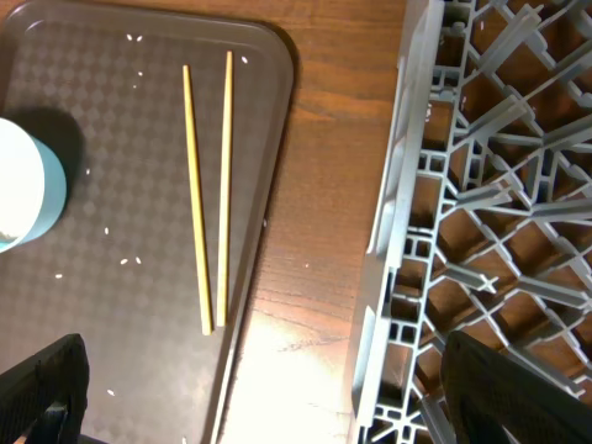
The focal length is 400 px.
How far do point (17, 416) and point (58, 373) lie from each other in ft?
0.042

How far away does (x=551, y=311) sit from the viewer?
30.0 cm

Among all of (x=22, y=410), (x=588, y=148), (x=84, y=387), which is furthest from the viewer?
(x=588, y=148)

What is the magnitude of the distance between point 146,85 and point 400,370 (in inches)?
13.04

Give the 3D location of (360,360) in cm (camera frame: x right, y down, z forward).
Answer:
(4.4, 9.6, 28.1)

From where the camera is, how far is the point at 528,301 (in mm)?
316

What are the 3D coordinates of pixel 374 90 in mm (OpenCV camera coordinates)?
(65, -110, 340)

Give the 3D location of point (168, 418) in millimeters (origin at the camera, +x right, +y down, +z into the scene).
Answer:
(-114, 175, 348)

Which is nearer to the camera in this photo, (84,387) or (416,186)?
(84,387)

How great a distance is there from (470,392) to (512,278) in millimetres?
261

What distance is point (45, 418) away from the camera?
0.078m

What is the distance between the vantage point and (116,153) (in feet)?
1.181

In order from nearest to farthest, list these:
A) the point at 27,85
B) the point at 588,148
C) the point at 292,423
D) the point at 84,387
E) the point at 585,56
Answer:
1. the point at 84,387
2. the point at 585,56
3. the point at 588,148
4. the point at 292,423
5. the point at 27,85

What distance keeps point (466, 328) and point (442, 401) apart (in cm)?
5.8

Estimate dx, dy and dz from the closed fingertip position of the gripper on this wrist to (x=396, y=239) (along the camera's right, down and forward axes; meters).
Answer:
(0.065, -0.024, 0.141)

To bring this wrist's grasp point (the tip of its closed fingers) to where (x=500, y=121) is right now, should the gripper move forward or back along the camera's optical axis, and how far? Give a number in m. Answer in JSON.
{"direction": "forward", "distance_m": 0.166}

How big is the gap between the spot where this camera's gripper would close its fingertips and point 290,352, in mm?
259

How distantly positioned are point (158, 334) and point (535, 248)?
1.042ft

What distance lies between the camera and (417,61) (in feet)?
0.825

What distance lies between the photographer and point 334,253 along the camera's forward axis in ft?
1.116

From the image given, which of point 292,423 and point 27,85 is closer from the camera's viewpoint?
point 292,423

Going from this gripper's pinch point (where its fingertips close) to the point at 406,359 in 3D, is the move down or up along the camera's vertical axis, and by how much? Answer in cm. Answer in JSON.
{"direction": "down", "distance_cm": 7.5}

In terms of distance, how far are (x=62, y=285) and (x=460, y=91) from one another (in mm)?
386

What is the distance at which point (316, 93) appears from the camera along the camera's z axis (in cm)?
34.5

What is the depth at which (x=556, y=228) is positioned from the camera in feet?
1.016

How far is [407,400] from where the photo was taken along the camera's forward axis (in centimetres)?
31.4
